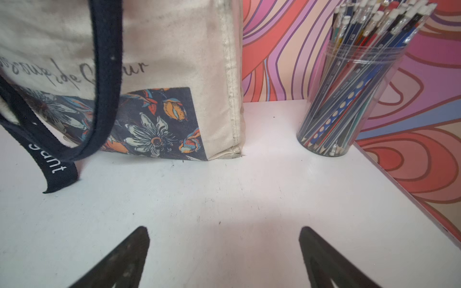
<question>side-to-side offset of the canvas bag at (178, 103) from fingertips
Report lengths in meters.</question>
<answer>Estimate: 0.05 meters to the left.</answer>
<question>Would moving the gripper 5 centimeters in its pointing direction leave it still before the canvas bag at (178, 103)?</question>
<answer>yes</answer>
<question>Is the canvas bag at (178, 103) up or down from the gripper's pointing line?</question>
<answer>Move the gripper up.</answer>
